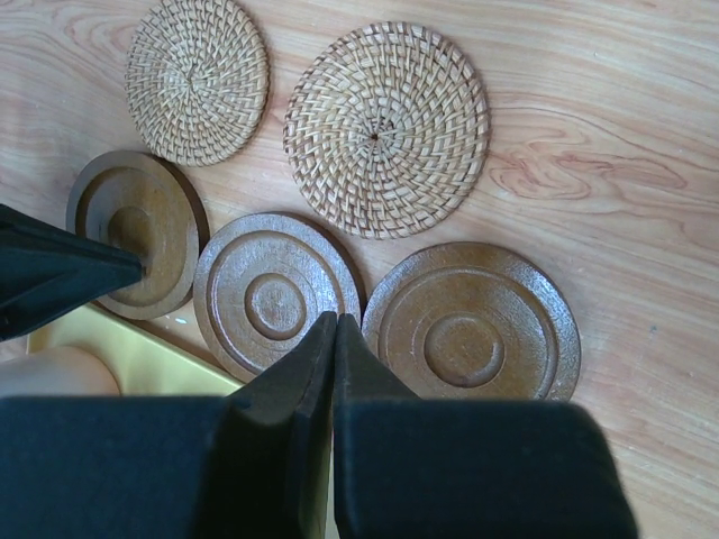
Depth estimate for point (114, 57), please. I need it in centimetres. 27.4 centimetres
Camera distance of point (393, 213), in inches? 9.1 inches
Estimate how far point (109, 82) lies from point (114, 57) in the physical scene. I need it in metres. 0.015 metres
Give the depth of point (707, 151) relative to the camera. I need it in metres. 0.184 metres
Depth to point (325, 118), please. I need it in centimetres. 23.6 centimetres
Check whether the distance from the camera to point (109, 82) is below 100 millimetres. no
